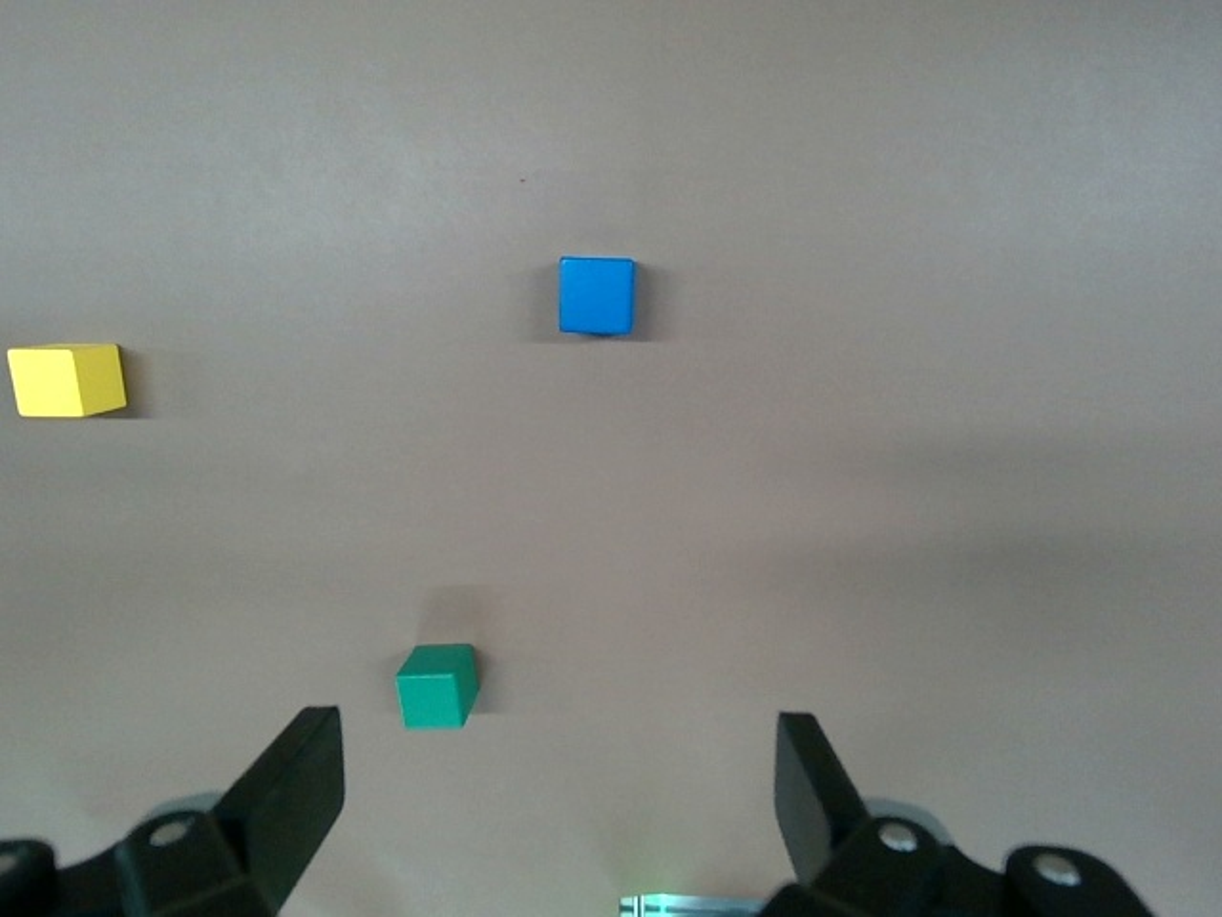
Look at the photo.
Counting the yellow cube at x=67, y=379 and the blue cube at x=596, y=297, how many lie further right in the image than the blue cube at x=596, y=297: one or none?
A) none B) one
A)
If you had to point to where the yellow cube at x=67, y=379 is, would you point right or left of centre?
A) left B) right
A)
